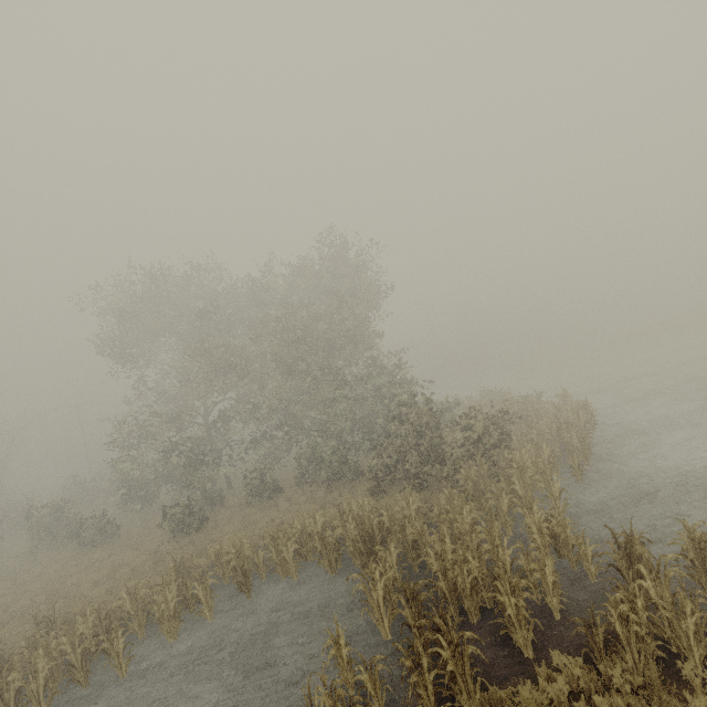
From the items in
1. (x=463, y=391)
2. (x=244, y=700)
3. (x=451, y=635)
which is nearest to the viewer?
(x=451, y=635)

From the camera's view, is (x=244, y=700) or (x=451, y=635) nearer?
(x=451, y=635)

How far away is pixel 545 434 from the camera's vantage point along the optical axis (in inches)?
653

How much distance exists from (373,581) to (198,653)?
20.1ft

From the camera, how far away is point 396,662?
8.30 m

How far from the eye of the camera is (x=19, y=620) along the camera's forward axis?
14.1 meters

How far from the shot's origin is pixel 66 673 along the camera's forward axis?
10.4 m

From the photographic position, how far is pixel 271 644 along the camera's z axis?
396 inches

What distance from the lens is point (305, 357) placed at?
20953 millimetres

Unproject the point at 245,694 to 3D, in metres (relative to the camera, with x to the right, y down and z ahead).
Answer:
(-2.62, 8.29, 8.60)

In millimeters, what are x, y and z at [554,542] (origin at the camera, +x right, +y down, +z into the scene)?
(5823, 5502, 10266)

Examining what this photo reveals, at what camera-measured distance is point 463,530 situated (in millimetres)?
10969

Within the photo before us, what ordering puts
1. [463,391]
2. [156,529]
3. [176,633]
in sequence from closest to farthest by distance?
[176,633], [156,529], [463,391]

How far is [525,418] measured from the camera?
2288 cm

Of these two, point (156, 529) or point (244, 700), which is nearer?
point (244, 700)

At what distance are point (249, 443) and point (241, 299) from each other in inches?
410

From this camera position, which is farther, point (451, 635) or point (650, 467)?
point (650, 467)

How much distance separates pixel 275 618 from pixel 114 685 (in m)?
4.66

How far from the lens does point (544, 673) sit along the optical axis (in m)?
6.91

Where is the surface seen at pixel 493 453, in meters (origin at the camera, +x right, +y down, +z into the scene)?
(6.24, 4.46, 15.77)

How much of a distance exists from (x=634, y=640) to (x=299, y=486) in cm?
1840

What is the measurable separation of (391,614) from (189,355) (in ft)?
57.6

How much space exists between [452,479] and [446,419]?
7335 millimetres
